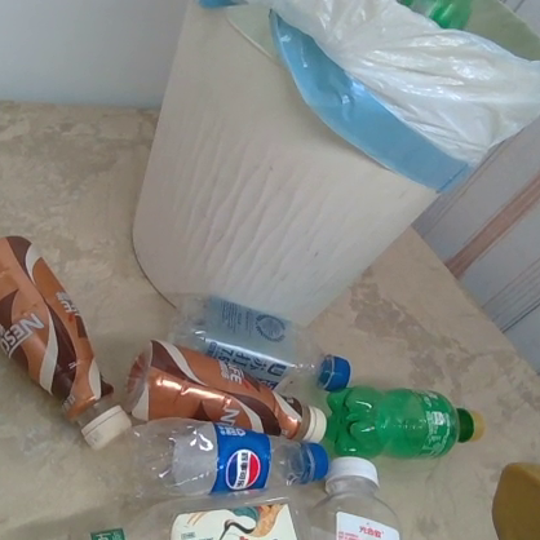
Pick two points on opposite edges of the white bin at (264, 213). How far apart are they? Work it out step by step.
Physical size ≈ 21.9 cm
Edge pixels: (164, 99), (343, 291)
Apparent size = √((343 - 164)² + (291 - 99)²) = 262 px
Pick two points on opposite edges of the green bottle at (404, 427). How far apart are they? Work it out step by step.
Physical size ≈ 5.8 cm
Edge pixels: (402, 457), (407, 389)
Apparent size = √((407 - 402)² + (457 - 389)²) = 68 px
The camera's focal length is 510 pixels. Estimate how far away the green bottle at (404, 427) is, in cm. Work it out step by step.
Depth = focal length · physical size / apparent size = 510 · 5.8 / 68 = 43.5 cm
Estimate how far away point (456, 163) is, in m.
0.33
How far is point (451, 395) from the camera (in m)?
0.55
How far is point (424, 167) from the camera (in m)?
0.32
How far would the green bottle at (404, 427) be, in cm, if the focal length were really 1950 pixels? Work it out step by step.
Depth = focal length · physical size / apparent size = 1950 · 5.8 / 68 = 166.3 cm
